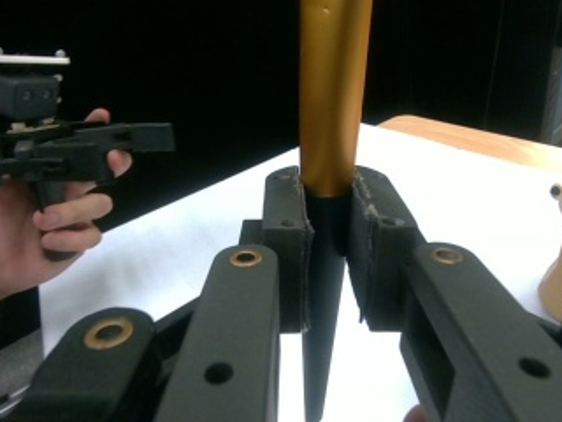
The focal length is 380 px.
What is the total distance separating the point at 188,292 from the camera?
36.1cm

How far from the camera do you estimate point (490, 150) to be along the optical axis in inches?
19.45

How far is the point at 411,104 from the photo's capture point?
1488 millimetres

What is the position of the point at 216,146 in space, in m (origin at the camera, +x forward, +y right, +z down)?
(1.166, -0.193, -0.194)

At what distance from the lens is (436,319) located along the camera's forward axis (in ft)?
0.201

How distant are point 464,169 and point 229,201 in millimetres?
288

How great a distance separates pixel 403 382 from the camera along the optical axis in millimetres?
238

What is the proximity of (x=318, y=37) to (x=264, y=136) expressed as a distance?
1.211 metres

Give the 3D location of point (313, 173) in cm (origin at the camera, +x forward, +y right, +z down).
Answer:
(8.1, 0.7, -0.8)

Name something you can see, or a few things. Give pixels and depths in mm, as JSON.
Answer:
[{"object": "pen", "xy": [329, 132], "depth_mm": 75}]

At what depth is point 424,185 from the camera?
1.391 ft

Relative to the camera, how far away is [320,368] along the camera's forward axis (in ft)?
0.384

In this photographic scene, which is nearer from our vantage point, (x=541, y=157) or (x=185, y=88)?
(x=541, y=157)

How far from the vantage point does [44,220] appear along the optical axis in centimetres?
29.6

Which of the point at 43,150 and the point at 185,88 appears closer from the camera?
the point at 43,150

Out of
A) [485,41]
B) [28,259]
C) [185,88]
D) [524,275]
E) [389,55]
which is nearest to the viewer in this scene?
[524,275]

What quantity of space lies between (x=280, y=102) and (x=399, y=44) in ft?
1.742

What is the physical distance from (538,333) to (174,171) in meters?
1.126
